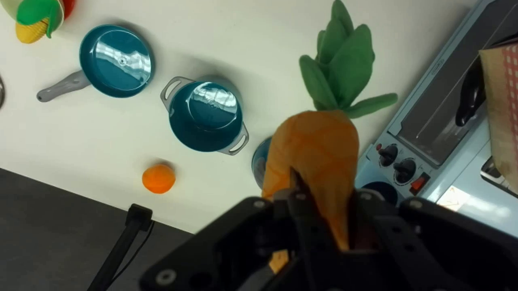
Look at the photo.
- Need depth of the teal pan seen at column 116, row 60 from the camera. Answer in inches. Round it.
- 19 inches
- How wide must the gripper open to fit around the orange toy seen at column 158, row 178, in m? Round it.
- 0.06 meters
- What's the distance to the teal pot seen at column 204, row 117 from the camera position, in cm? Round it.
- 53 centimeters
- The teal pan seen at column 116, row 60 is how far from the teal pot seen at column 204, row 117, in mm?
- 168 millimeters
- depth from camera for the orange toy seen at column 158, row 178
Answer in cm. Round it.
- 54 centimeters
